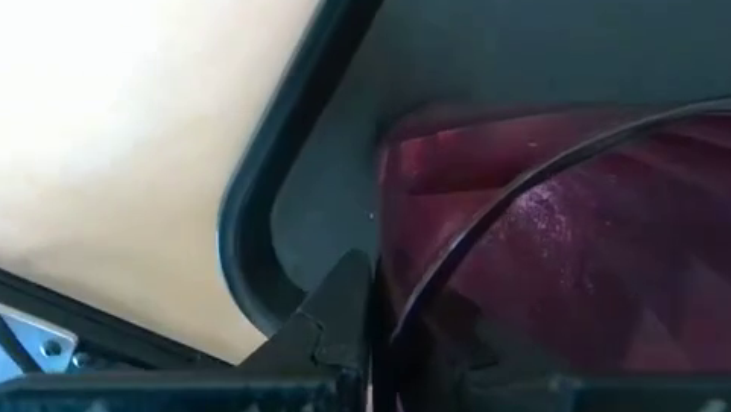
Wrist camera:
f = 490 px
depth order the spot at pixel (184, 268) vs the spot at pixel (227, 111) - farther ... The spot at pixel (184, 268)
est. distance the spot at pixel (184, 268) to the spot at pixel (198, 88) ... 99 mm
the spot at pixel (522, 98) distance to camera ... 235 mm
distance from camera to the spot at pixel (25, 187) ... 227 mm
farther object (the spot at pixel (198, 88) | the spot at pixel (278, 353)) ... The spot at pixel (198, 88)
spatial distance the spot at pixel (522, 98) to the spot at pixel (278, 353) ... 204 mm
